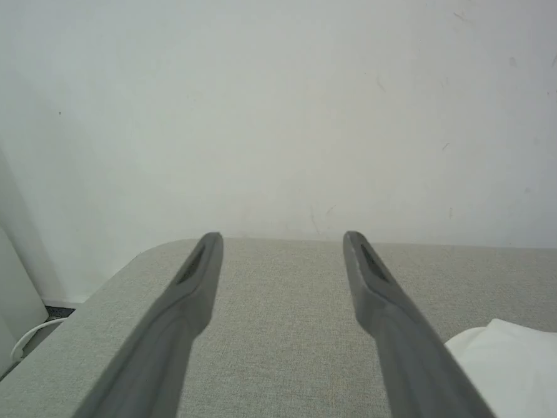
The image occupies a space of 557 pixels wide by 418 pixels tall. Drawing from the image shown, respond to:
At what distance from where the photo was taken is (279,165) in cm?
63.6

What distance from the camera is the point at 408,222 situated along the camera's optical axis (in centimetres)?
62.1

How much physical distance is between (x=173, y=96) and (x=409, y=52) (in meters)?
0.445

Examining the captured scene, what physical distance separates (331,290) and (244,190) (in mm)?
369

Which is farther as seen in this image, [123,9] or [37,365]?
[123,9]

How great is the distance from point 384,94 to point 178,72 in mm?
392

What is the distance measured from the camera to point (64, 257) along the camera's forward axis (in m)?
0.889

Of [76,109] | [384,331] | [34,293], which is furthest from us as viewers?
[34,293]

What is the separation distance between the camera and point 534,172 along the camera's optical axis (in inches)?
20.69

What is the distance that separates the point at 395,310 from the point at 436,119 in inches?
21.92

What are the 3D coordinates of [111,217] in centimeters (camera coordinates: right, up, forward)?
(-42.0, -2.3, 78.8)

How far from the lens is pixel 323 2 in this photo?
1.656 ft

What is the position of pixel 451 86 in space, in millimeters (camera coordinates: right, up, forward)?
(294, 209, 507)

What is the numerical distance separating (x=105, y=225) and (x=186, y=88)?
1.408 ft

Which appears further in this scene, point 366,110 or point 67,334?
point 366,110

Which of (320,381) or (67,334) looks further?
(67,334)

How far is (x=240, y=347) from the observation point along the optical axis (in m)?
0.297

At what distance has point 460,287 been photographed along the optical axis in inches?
13.55

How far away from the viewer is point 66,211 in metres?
0.810

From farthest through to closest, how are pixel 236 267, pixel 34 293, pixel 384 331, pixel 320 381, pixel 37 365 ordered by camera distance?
pixel 34 293
pixel 236 267
pixel 37 365
pixel 320 381
pixel 384 331

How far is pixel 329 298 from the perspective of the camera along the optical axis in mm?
350

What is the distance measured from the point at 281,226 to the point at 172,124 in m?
0.314

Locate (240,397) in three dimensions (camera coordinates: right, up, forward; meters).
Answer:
(-0.031, -0.156, 0.248)
